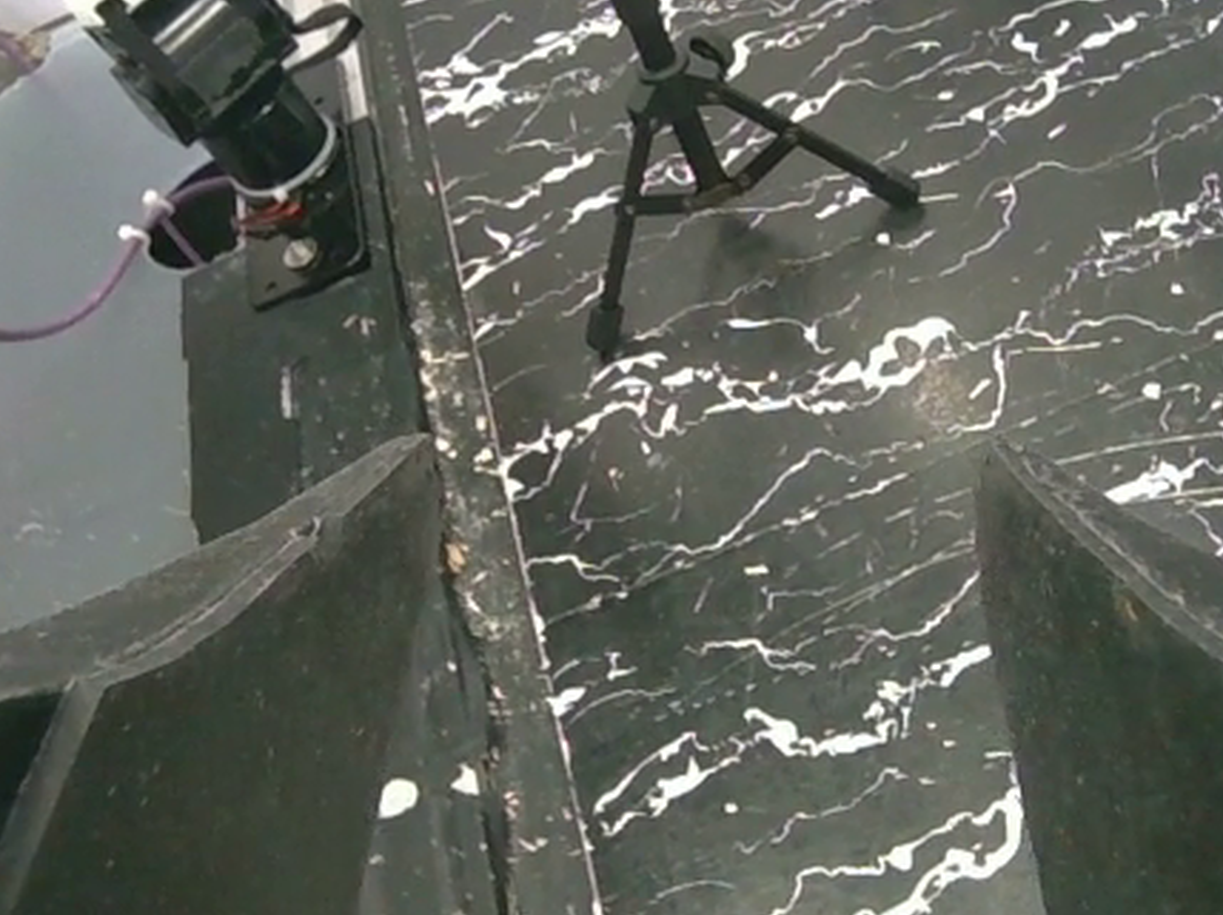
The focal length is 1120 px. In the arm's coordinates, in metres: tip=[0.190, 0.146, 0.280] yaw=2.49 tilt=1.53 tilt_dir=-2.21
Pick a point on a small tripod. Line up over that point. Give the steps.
Small tripod: pixel (685, 75)
Where the gripper would land: (933, 880)
Gap right in the picture ≈ -0.060 m
Gap up in the picture ≈ 0.304 m
Picture right, in the arm's axes = (cos(yaw), sin(yaw)) = (cos(2.49), sin(2.49)) = (-0.795, 0.606)
Picture up, in the arm's axes = (-sin(yaw), cos(yaw)) = (-0.606, -0.795)
Move = gap right * picture right + gap up * picture up = -0.060 * (-0.795, 0.606) + 0.304 * (-0.606, -0.795) = (-0.137, -0.278) m
Target = tip + move = (0.190, 0.146) + (-0.137, -0.278) = (0.053, -0.132) m
Distance to move = sqrt((-0.137)^2 + (-0.278)^2) = 0.310 m
Lined up before moving (within 0.02 m)? 0.310 >= 0.02, so no
